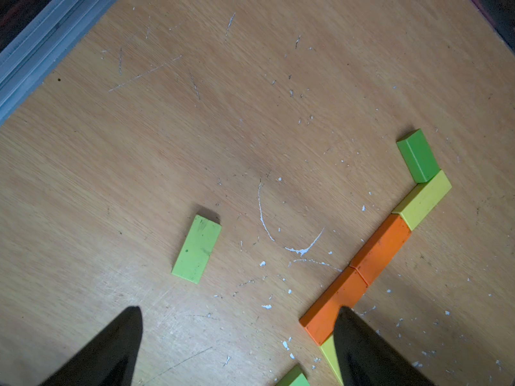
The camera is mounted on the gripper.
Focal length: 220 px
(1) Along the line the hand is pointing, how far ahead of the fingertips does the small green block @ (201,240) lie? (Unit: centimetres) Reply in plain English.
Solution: Projected onto the approach axis, the distance from the fingertips to the small green block @ (201,240) comes to 11.8 centimetres.
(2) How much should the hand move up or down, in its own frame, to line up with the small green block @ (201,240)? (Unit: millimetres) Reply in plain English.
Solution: The gripper's vertical error to the small green block @ (201,240), expressed in its own frame, is 53 millimetres down.
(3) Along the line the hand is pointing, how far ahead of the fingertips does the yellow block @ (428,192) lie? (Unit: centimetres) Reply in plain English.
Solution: Projected onto the approach axis, the distance from the fingertips to the yellow block @ (428,192) comes to 19.8 centimetres.
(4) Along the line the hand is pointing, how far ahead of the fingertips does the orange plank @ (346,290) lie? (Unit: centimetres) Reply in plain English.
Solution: Projected onto the approach axis, the distance from the fingertips to the orange plank @ (346,290) comes to 12.0 centimetres.
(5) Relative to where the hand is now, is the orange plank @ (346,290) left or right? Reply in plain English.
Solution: To reach the orange plank @ (346,290), the hand has to go right.
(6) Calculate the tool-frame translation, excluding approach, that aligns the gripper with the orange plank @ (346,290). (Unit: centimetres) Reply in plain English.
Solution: To center the orange plank @ (346,290) on the tool axis, the gripper moves 13.6 centimetres to the right and 12.3 centimetres down.
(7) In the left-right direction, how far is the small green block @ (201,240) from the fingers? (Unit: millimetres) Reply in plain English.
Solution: Measured left/right from the fingertips, the small green block @ (201,240) sits 32 millimetres to the left.
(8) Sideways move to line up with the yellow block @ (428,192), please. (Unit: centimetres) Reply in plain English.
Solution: The left/right displacement of the yellow block @ (428,192) relative to the tool tip is 26.2 centimetres to the right.
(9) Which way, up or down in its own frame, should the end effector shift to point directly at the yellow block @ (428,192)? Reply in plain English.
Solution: In the end effector's frame, the vertical direction toward the yellow block @ (428,192) is down.
